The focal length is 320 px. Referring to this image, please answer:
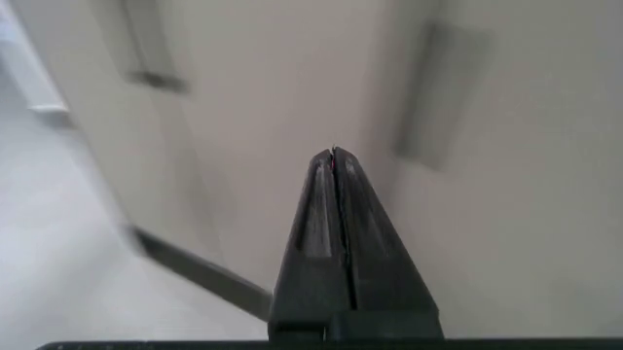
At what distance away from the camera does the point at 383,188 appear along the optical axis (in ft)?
0.615

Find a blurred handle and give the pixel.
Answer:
(439,92)

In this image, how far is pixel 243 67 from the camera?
0.177 m

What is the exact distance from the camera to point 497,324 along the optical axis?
0.223 metres

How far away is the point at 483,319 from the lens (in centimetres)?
22.5
